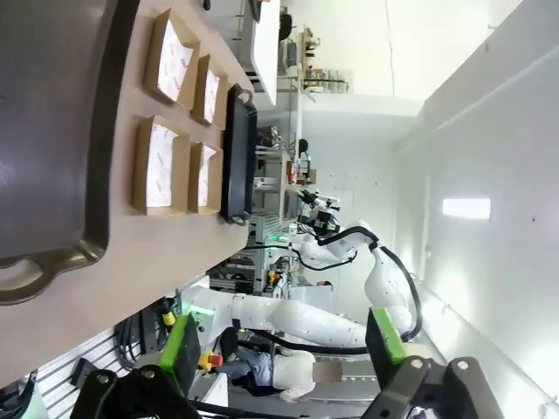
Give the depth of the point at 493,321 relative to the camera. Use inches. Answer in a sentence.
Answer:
From the viewpoint of this photo, the point at 493,321 is 82.3 inches away.
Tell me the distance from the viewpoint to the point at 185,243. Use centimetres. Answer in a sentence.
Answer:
In camera coordinates, the point at 185,243 has a depth of 61.3 centimetres.
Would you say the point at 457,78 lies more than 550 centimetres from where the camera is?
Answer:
no
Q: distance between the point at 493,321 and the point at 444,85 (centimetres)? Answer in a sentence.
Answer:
A straight line from the point at 493,321 to the point at 444,85 would be 286.0 centimetres long.
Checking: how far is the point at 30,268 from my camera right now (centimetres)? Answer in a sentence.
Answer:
From the viewpoint of this photo, the point at 30,268 is 22.6 centimetres away.
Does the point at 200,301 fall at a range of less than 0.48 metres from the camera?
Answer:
no
